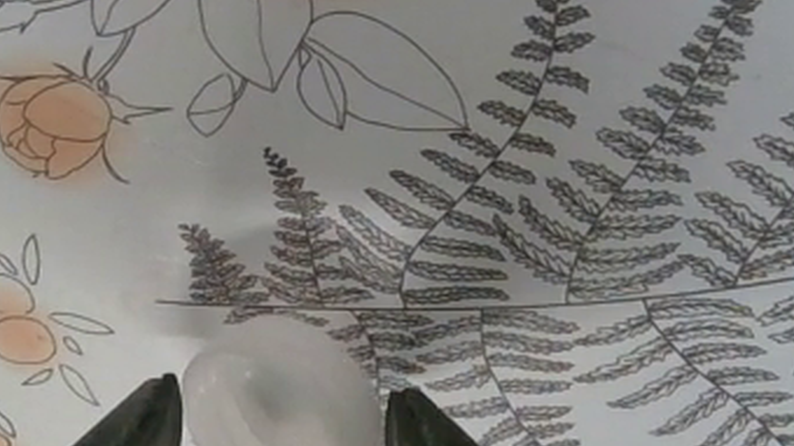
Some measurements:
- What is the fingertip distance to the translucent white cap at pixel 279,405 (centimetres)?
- About 0.5 cm.
